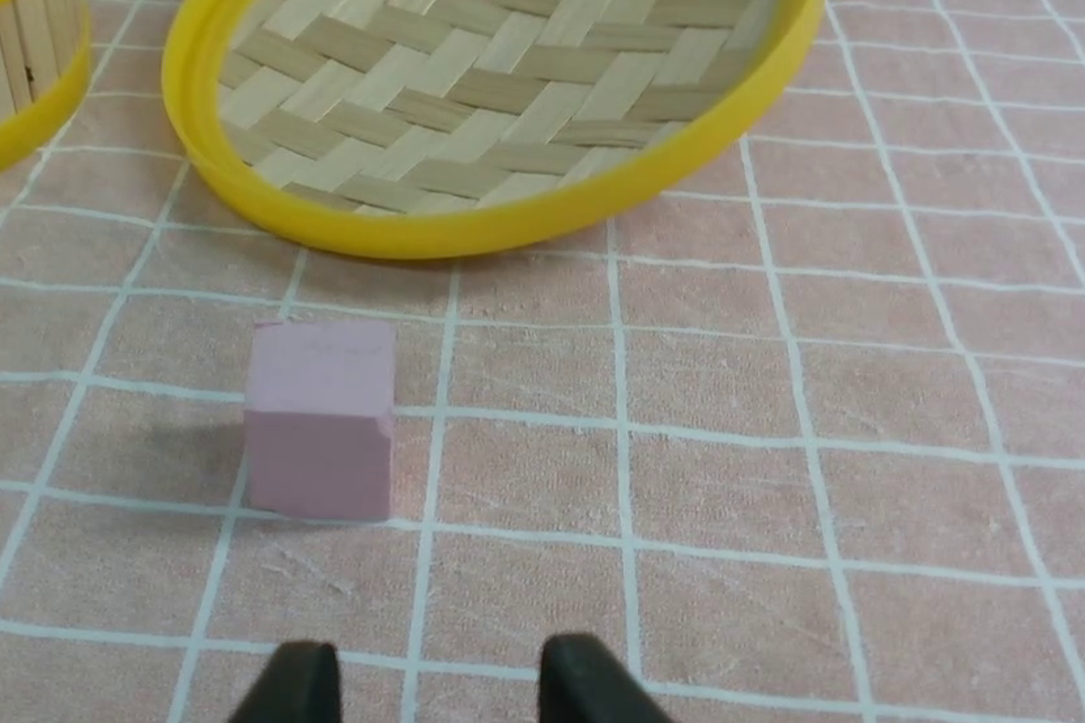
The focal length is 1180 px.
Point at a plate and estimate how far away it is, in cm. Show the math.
Location: (449, 86)
Edge pixels: (164, 94), (781, 94)
Size in pixels = 781 − 164 = 617 px
Physical size ≈ 20.2 cm
Distance = focal length × physical size ÷ size in pixels = 1180 × 20.2 ÷ 617 = 38.6 cm
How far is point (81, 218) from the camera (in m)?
0.382
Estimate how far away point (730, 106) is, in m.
0.329
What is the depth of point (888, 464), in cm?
30.5
